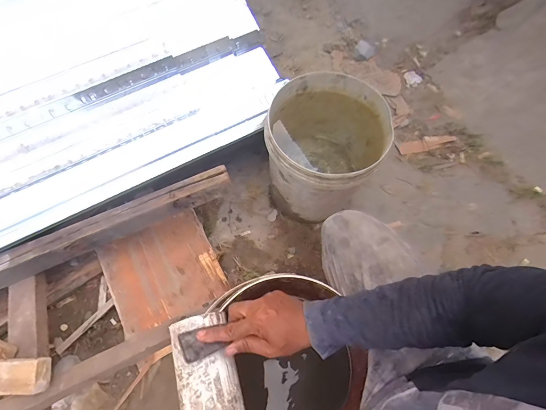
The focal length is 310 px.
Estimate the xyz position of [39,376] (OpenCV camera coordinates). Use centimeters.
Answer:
(-42.7, 31.3, 56.4)

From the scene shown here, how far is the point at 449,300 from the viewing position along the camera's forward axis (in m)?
0.398

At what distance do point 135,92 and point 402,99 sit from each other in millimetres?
993

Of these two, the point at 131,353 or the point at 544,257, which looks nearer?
the point at 131,353

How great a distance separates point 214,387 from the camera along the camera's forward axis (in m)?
0.423

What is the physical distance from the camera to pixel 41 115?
77.9cm

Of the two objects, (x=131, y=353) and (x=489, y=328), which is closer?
(x=489, y=328)

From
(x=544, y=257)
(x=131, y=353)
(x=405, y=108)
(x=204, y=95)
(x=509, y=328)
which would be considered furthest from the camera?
(x=405, y=108)

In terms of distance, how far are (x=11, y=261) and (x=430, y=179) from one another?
1237 mm

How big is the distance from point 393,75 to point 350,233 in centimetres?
96.7

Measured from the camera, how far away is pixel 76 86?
2.604 feet

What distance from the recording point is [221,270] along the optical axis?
0.906 m

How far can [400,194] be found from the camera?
104.9 centimetres

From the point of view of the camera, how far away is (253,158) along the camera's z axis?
100.9 cm

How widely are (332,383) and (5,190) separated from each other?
92.7 centimetres

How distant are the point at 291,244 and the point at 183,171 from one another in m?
0.442

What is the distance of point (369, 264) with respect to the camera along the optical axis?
1.898 ft

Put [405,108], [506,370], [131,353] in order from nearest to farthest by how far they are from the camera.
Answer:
[506,370] → [131,353] → [405,108]

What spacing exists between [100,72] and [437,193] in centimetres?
108.3

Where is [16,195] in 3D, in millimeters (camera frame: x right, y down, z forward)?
(-611, -22, 733)

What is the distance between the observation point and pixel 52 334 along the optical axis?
845 millimetres

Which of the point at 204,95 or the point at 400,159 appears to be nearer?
the point at 204,95

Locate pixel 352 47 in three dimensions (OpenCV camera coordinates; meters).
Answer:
(0.342, -0.680, 1.334)
